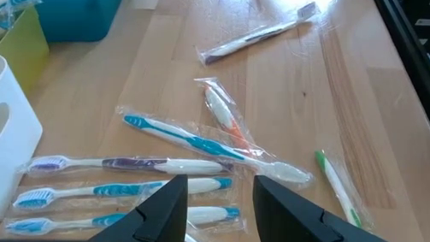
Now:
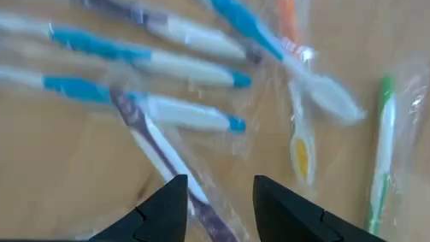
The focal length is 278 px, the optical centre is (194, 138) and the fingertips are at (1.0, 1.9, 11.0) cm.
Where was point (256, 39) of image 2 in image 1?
[224, 154]
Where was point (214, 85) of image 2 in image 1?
[208, 191]
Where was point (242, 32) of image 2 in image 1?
[214, 153]
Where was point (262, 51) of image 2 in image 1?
[231, 160]
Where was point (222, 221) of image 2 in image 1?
out of view
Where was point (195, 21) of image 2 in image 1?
[183, 158]
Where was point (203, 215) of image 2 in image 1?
out of view
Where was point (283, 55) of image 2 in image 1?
[244, 157]
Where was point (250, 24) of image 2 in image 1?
[217, 147]
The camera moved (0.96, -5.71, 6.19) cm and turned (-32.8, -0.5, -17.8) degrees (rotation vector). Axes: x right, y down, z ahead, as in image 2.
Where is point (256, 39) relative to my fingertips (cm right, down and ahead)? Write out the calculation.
Match in image 1: (224, 154)
Lens distortion: small
With the camera's turn undone = (224, 154) rotated by (32.8, 0.5, 17.8) degrees = (251, -5)
Shift in y = -5 − 39 = -44 px
Pixels from centre = -5 − 138 = -143 px
Depth = (focal length × move down − pixels from centre × move ahead) / shift = (278 × (-5.71) − (-143) × 6.19) / (-44) = (-1587.38 − (-885.17)) / (-44) = -702.21 / (-44) = 16.0 cm
Right of the camera = (x − centre x) × depth / focal length = (256 − 194) × 16.0 / 278 = 3.6 cm
Down from the camera = (y − centre y) × depth / focal length = (39 − 138) × 16.0 / 278 = -5.7 cm
Offset = (right, down, depth) − fingertips = (3.6, -5.7, 16.0) − (1.0, 1.9, 11.0) = (2.6, -7.6, 5.0) cm
Is that point where the fingertips would close? no
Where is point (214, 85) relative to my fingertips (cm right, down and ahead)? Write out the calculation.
Match in image 1: (208, 191)
Lens distortion: small
With the camera's turn undone = (208, 191) rotated by (32.8, 0.5, 17.8) degrees = (220, 31)
Shift in y = 31 − 85 = -54 px
Pixels from centre = 31 − 138 = -107 px
Depth = (focal length × move down − pixels from centre × move ahead) / shift = (278 × (-5.71) − (-107) × 6.19) / (-54) = (-1587.38 − (-662.33)) / (-54) = -925.05 / (-54) = 17.1 cm
Right of the camera = (x − centre x) × depth / focal length = (214 − 194) × 17.1 / 278 = 1.2 cm
Down from the camera = (y − centre y) × depth / focal length = (85 − 138) × 17.1 / 278 = -3.3 cm
Offset = (right, down, depth) − fingertips = (1.2, -3.3, 17.1) − (1.0, 1.9, 11.0) = (0.2, -5.2, 6.1) cm
Is that point where the fingertips would close? no
